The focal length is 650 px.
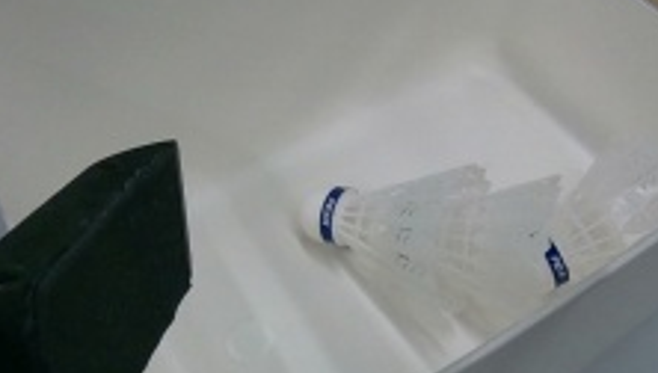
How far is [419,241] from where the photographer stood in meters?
0.267

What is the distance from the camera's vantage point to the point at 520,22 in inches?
12.80

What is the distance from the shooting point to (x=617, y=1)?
0.269m

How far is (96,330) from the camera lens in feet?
0.240

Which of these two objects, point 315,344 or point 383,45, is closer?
point 315,344

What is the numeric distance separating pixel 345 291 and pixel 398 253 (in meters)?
0.029

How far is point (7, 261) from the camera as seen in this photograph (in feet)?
0.217

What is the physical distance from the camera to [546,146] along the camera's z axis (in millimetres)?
320

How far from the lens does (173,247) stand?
0.302ft

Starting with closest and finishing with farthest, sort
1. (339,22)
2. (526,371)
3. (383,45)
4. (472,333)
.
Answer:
(526,371), (472,333), (339,22), (383,45)

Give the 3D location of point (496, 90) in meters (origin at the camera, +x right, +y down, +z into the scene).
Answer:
(0.092, -0.053, 0.343)

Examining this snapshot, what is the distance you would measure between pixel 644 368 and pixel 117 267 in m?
0.245

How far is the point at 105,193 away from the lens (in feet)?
0.256

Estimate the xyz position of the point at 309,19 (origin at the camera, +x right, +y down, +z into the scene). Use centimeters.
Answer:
(-0.8, -7.4, 28.2)

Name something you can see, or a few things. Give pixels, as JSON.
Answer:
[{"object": "blue band", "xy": [333, 214]}]

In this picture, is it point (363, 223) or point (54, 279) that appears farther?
point (363, 223)

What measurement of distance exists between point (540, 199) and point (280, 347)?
0.395 ft

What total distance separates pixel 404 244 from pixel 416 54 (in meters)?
0.112
